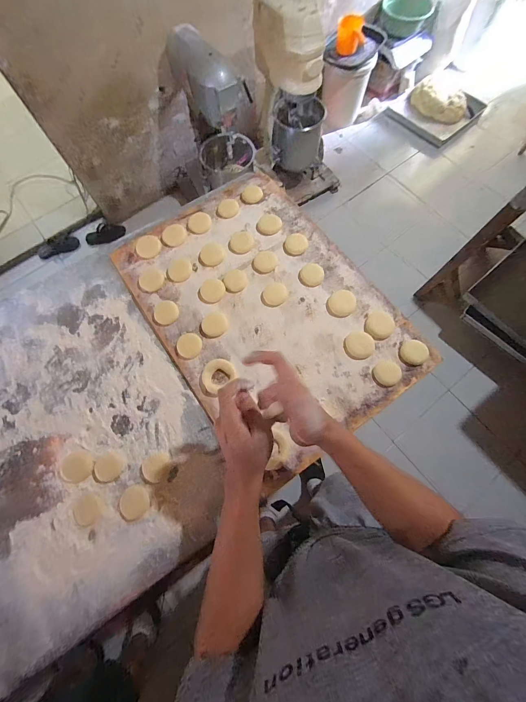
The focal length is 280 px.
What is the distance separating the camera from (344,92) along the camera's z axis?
1711 millimetres

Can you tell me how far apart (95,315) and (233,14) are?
1783mm

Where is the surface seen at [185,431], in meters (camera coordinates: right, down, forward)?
(-0.143, 0.148, 0.525)

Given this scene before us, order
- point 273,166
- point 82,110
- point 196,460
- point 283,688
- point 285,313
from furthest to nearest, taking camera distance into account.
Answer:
point 273,166, point 82,110, point 285,313, point 196,460, point 283,688

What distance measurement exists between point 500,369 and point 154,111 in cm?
217.1

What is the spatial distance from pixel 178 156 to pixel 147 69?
390mm

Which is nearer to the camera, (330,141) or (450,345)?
(450,345)

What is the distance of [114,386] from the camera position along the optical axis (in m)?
0.553

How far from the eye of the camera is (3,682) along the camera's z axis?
1.341 feet

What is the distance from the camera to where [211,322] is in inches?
22.77

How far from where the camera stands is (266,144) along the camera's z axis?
1.642m

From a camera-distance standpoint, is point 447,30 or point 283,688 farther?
point 447,30

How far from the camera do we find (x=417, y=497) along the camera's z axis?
370 mm

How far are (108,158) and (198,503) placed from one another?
5.772 ft

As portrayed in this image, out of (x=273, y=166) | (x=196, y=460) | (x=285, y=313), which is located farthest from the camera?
(x=273, y=166)

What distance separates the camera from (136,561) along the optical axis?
1.520 feet

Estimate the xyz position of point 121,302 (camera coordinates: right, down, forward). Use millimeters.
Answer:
(-303, -104, 610)

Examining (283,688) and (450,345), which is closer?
(283,688)

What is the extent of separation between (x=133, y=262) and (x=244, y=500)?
1.784 feet

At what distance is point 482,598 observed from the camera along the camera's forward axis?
0.741ft

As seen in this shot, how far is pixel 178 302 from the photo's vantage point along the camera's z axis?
0.598 metres

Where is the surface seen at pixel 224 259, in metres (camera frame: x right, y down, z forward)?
(-0.085, -0.199, 0.619)

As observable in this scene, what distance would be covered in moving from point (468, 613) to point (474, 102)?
2729mm
